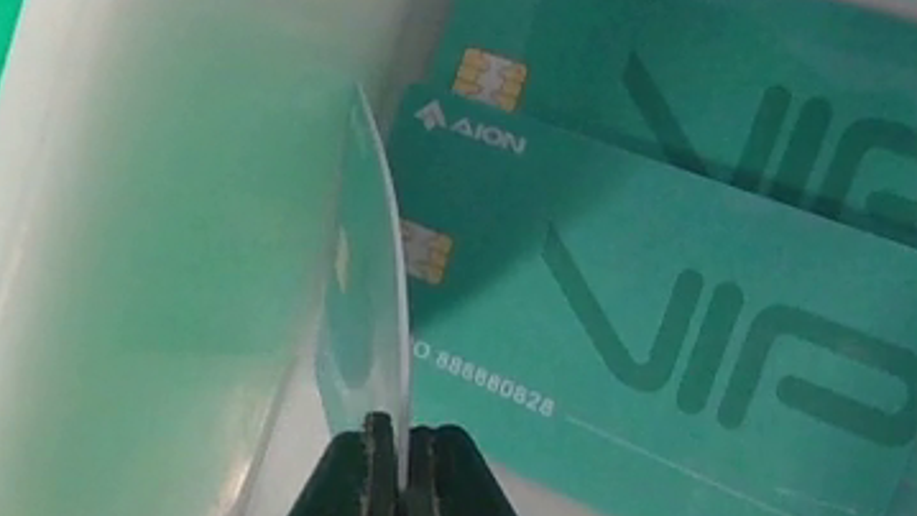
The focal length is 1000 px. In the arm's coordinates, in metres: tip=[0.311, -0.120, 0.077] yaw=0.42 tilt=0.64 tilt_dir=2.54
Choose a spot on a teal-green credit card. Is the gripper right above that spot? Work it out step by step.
Teal-green credit card: at (703, 358)
Going straight down, the gripper lands at: (548, 379)
Gap right in the image: about 0.024 m
Gap up in the image: about 0.005 m
Image right, in the arm's axes = (cos(yaw), sin(yaw)) = (cos(0.42), sin(0.42)) = (0.913, 0.408)
Image up, in the arm's axes = (-sin(yaw), cos(yaw)) = (-0.408, 0.913)
Move = gap right * image right + gap up * image up = 0.024 * (0.913, 0.408) + 0.005 * (-0.408, 0.913) = (0.020, 0.014) m
New position = tip + move = (0.311, -0.120) + (0.020, 0.014) = (0.331, -0.106) m
Distance to move = sqrt(0.020^2 + 0.014^2) = 0.024 m
Lined up (within 0.02 m)? 0.024 >= 0.02, so no
